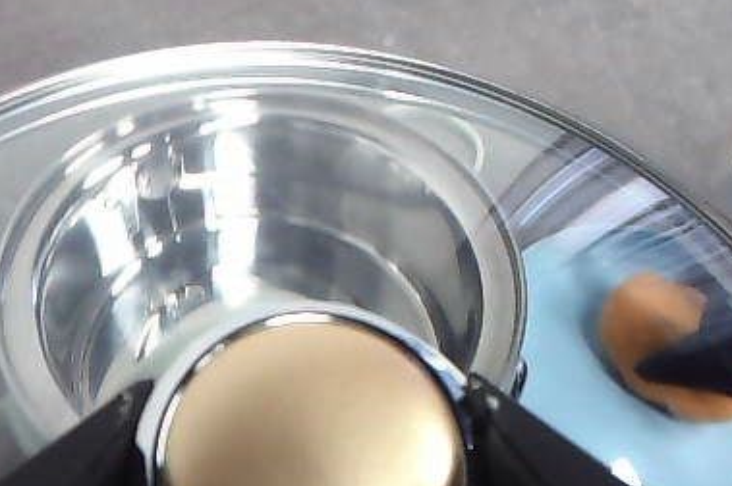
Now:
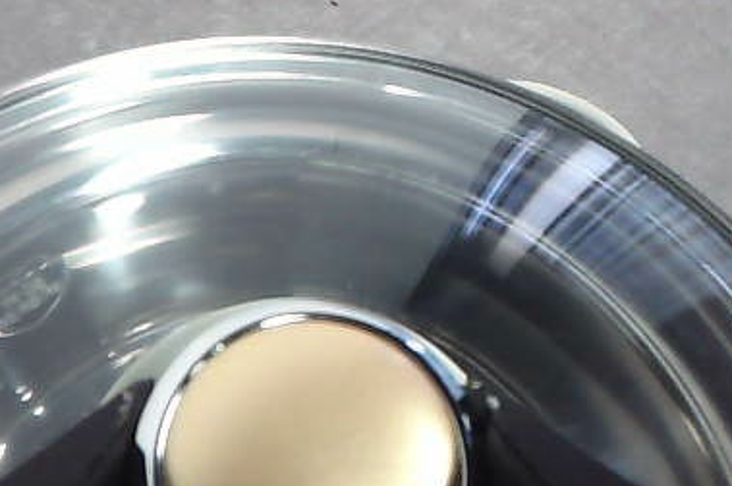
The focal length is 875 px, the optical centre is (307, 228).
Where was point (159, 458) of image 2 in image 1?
moved
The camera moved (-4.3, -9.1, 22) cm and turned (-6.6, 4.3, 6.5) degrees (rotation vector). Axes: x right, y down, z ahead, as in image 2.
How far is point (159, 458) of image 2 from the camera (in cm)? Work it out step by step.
Match in image 1: it moved, so can't triangulate
Depth by eye ≈ 10.7 cm
